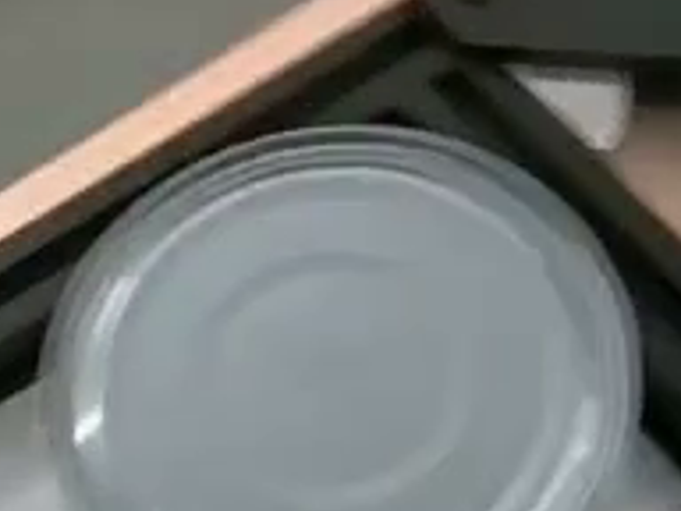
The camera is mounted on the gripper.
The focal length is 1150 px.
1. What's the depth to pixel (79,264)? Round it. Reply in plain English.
The range from the camera to pixel (79,264) is 0.2 m.
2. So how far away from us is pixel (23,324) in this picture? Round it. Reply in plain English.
Seen from the camera, pixel (23,324) lies at a depth of 0.2 m.
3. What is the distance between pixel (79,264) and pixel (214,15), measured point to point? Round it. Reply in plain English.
The 3D distance between pixel (79,264) and pixel (214,15) comes to 1.1 m.
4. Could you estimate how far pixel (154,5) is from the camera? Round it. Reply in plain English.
The picture puts pixel (154,5) at a depth of 1.3 m.
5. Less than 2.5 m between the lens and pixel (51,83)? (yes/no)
Yes
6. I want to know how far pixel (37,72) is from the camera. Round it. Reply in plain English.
Measured from the camera, pixel (37,72) is 1.3 m away.
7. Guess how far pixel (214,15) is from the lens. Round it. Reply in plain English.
The estimated depth of pixel (214,15) from the camera is 1.3 m.
